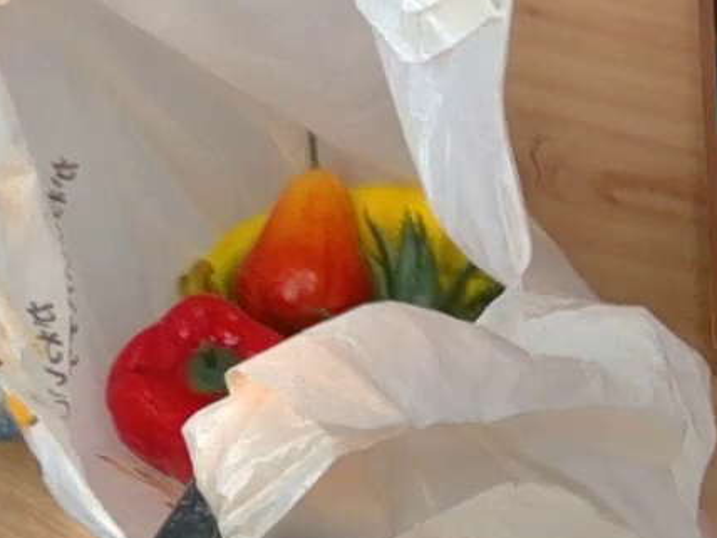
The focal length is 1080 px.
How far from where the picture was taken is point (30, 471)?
59.9 cm

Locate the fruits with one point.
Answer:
(292, 270)

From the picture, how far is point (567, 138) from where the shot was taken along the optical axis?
56.9 cm

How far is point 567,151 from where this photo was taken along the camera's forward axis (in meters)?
0.57

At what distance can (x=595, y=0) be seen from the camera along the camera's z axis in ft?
1.94

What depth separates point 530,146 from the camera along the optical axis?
1.880ft
